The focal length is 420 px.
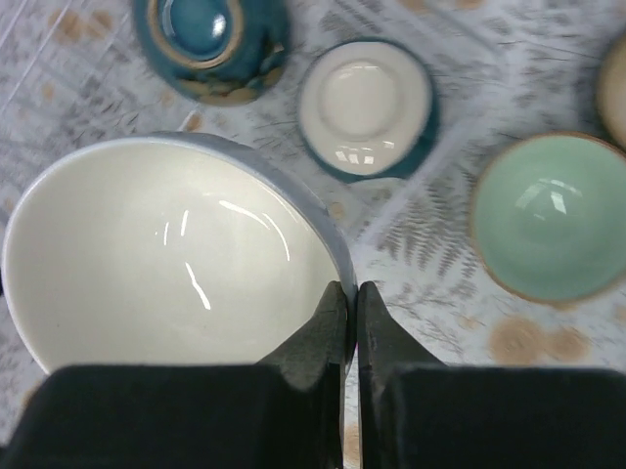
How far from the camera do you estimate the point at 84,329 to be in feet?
0.57

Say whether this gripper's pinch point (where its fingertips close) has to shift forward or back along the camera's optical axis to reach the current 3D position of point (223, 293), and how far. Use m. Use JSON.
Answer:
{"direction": "forward", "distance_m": 0.044}

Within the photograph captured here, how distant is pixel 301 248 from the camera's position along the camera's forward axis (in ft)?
0.59

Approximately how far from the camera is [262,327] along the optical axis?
193mm

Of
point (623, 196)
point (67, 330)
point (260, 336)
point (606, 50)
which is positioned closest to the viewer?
point (67, 330)

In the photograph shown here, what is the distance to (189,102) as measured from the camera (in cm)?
42.2

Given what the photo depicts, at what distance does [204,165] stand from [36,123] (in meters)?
0.41

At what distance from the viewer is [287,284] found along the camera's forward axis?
0.19 metres

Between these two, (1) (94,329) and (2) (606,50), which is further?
(2) (606,50)

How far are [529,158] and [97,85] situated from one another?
418 millimetres

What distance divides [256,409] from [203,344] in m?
0.17

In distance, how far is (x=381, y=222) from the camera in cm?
37.4

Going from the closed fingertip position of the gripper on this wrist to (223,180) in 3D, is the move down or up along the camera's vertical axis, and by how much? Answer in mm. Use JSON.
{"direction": "up", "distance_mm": 42}

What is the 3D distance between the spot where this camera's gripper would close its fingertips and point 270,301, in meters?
0.06

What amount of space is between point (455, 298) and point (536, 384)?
13.64 inches

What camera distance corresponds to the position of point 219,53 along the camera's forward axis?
0.977 feet

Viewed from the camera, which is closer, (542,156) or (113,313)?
(113,313)

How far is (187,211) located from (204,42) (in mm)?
167

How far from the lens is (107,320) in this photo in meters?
0.18

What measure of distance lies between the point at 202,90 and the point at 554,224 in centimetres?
29.2

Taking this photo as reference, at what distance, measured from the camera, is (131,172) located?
16.2cm

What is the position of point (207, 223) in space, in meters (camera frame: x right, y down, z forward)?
(-0.044, -0.005, 0.186)

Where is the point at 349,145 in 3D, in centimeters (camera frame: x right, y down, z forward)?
(2.6, -6.1, 29.1)

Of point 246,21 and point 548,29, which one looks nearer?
point 246,21

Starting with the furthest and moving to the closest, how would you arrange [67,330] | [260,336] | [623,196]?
[623,196] > [260,336] > [67,330]

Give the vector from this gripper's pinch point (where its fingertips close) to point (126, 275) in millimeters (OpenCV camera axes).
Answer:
(-92, -3, 36)

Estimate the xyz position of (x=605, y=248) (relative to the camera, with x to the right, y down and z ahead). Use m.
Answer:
(0.209, 0.010, 0.281)
